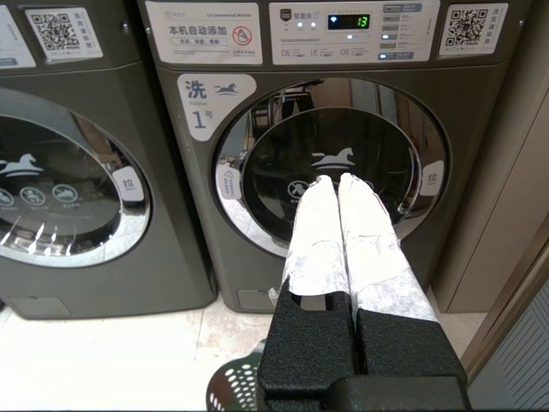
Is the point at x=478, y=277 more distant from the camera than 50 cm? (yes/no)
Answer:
yes
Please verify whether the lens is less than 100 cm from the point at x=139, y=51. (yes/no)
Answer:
yes
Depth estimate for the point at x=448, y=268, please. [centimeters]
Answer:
~117.7 cm
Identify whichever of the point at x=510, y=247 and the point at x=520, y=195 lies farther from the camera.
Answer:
the point at x=510, y=247
